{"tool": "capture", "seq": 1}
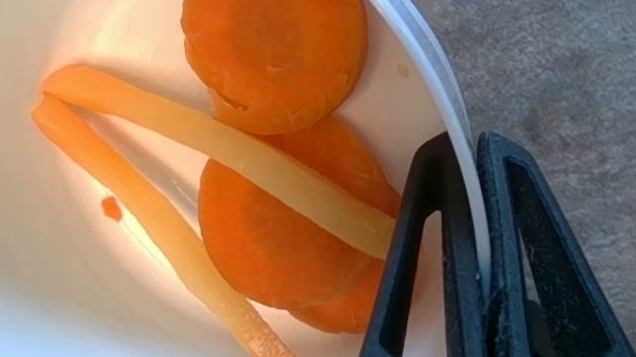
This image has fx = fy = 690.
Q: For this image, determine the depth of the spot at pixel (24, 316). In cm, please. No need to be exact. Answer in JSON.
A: {"result_cm": 15}
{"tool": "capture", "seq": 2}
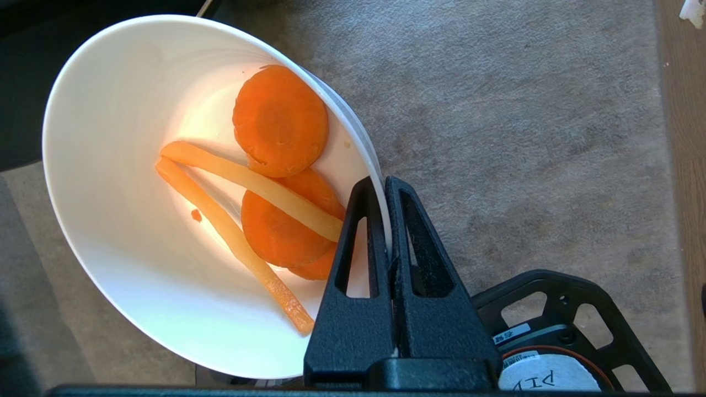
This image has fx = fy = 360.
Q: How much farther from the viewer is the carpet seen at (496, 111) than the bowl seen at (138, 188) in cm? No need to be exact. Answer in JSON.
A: {"result_cm": 56}
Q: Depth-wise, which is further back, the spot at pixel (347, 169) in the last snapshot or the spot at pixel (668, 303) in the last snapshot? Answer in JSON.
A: {"result": "spot at pixel (668, 303) in the last snapshot"}
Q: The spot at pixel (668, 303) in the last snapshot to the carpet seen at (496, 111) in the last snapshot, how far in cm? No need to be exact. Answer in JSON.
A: {"result_cm": 56}
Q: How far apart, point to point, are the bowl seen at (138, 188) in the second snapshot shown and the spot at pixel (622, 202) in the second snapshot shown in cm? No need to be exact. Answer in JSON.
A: {"result_cm": 86}
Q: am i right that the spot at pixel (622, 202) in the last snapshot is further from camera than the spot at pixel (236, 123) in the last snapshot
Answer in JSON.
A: {"result": true}
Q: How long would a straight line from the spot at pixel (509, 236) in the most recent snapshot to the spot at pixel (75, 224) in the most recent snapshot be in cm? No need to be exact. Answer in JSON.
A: {"result_cm": 78}
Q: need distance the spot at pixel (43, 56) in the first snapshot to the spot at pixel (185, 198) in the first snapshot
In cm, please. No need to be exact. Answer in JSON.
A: {"result_cm": 4}
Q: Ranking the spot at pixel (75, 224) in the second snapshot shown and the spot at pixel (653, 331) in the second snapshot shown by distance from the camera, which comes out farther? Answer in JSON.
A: {"result": "spot at pixel (653, 331) in the second snapshot shown"}
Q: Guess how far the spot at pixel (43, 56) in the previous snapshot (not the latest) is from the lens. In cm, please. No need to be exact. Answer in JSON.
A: {"result_cm": 15}
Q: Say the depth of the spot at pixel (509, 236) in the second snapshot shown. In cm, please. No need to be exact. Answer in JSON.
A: {"result_cm": 77}
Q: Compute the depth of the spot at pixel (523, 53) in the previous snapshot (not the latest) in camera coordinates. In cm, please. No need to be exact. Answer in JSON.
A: {"result_cm": 71}
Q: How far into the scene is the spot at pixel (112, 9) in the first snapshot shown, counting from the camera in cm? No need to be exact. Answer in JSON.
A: {"result_cm": 15}
